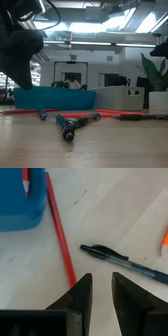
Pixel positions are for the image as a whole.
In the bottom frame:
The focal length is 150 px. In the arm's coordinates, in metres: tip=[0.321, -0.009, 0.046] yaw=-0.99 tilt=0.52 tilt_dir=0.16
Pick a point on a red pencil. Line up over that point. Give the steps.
Red pencil: at (59, 229)
Spot straight below the gripper: (83, 277)
Gap right in the image ≈ -0.026 m
Gap up in the image ≈ 0.048 m
Image right, in the arm's axes = (cos(yaw), sin(yaw)) = (cos(-0.99), sin(-0.99)) = (0.549, -0.836)
Image up, in the arm's axes = (-sin(yaw), cos(yaw)) = (0.836, 0.549)
Move = gap right × image right + gap up × image up = -0.026 × (0.549, -0.836) + 0.048 × (0.836, 0.549) = (0.026, 0.048) m
New position = tip + move = (0.321, -0.009) + (0.026, 0.048) = (0.347, 0.039) m
Distance to move = √(0.026² + 0.048²) = 0.055 m
Lined up before moving (within 0.02 m)? 0.055 ≥ 0.02, so no
